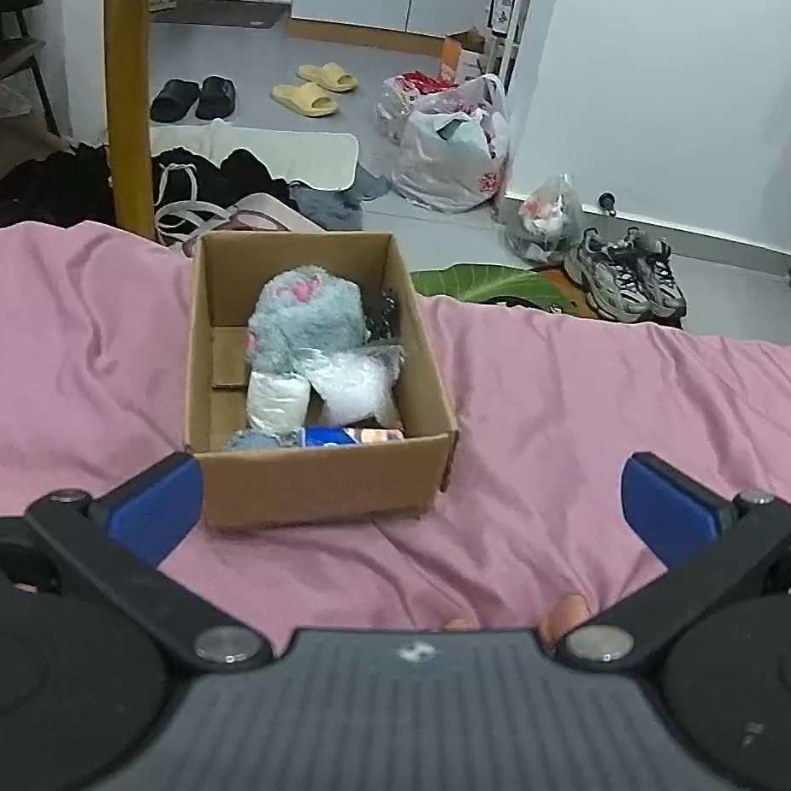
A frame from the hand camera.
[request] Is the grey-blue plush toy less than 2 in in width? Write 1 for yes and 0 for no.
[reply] 0
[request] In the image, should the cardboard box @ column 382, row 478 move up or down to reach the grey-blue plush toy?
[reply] up
